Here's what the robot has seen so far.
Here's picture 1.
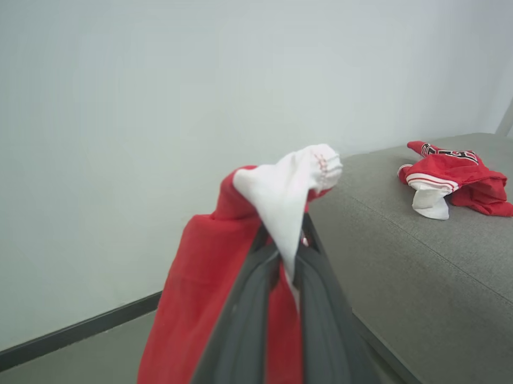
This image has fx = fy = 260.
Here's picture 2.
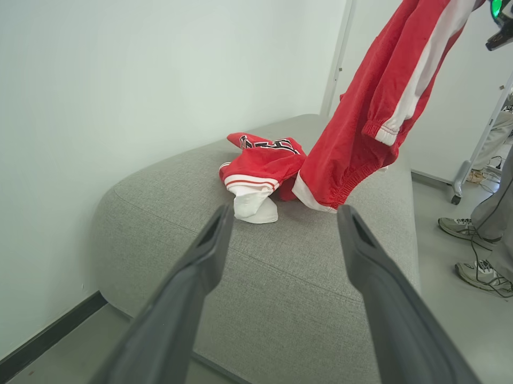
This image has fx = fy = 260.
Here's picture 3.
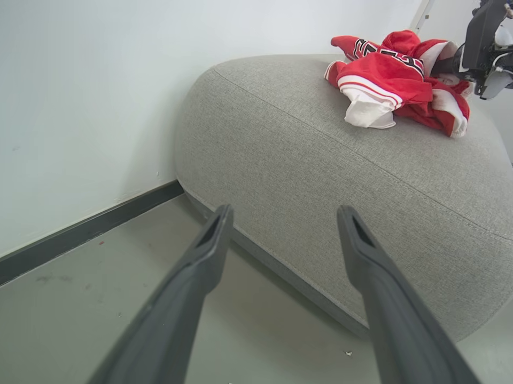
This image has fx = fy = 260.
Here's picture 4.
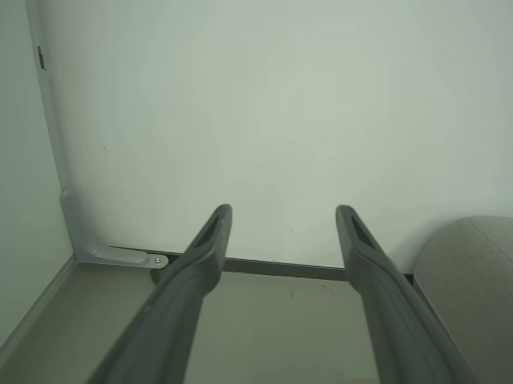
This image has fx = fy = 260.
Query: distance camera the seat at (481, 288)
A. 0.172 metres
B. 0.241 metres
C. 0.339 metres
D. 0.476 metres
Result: D
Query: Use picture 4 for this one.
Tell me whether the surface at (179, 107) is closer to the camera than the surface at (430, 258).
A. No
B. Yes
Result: B
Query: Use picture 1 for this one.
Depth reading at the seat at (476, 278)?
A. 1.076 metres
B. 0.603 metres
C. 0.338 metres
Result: C
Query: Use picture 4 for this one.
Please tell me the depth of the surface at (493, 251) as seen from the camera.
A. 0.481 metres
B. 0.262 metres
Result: A
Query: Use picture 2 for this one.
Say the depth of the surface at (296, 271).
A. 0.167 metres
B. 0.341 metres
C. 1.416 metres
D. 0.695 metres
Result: B
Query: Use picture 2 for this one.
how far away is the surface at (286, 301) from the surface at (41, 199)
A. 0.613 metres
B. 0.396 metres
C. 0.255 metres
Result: B
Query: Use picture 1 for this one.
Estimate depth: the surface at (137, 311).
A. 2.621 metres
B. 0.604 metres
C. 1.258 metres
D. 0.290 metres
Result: B
